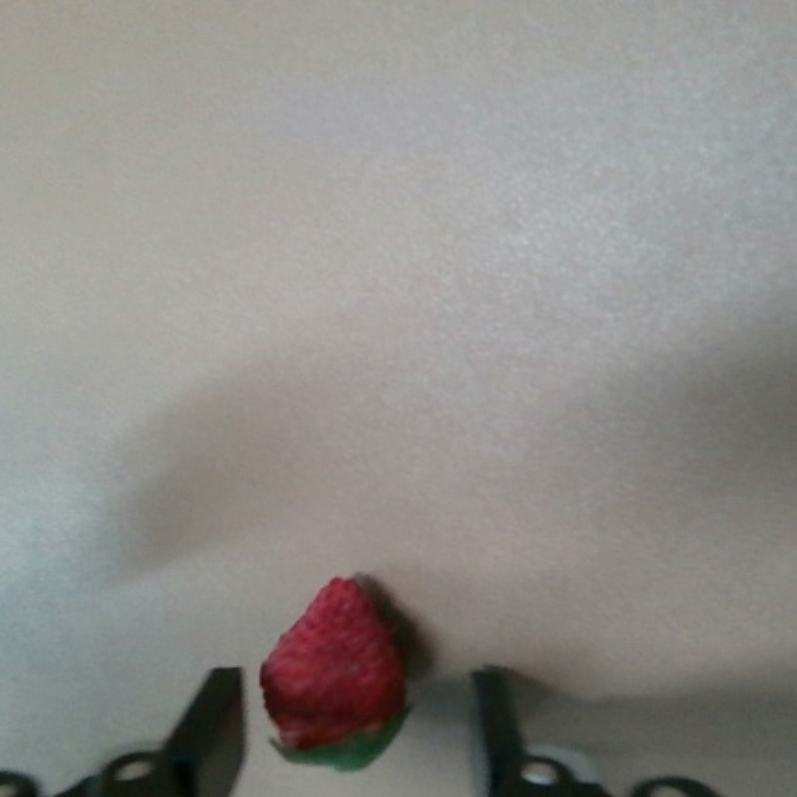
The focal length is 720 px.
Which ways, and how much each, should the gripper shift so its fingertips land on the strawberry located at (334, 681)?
0.5 centimetres left, 1.2 centimetres up, 1.2 centimetres back
